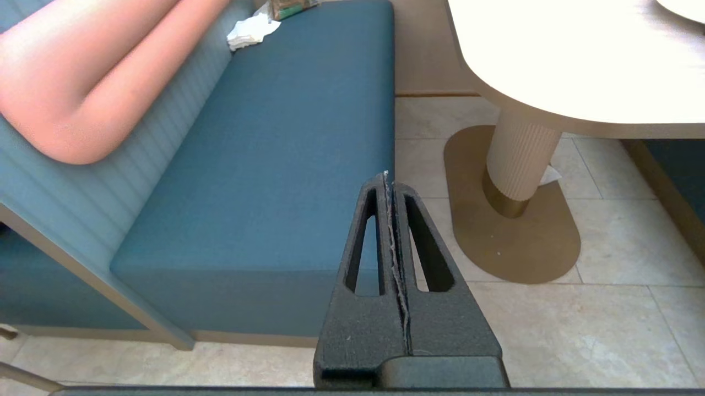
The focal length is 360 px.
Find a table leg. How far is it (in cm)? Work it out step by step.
Pixel: (515, 230)
Edge pixels: (496, 125), (525, 282)
Size in pixels = sqrt((525 - 496)^2 + (282 - 125)^2) = 160 px
Real size: about 48.3 cm
Distance = focal length * real size / size in pixels = 360 * 48.3 / 160 = 108.7 cm
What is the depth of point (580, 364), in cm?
90.4
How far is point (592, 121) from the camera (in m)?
0.366
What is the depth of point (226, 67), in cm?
105.7
